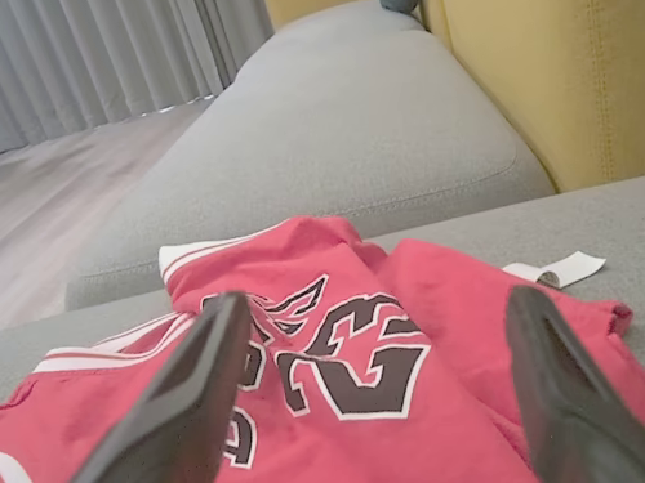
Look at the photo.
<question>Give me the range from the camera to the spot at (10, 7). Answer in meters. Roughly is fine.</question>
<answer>The range from the camera to the spot at (10, 7) is 3.8 m.</answer>
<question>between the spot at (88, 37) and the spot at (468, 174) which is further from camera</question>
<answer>As for the spot at (88, 37) and the spot at (468, 174), the farther away is the spot at (88, 37).</answer>
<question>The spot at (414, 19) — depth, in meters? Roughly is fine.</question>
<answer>The camera is separated from the spot at (414, 19) by 1.9 m.</answer>
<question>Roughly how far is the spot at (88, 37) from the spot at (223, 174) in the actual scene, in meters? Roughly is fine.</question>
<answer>The spot at (88, 37) and the spot at (223, 174) are 3.4 m apart.</answer>
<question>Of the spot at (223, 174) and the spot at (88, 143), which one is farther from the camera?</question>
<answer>Between the spot at (88, 143) and the spot at (223, 174), the object deeper in the scene is the spot at (88, 143).</answer>
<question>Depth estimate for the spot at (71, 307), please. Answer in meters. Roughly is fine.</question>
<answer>The distance from the camera to the spot at (71, 307) is 0.7 m.</answer>
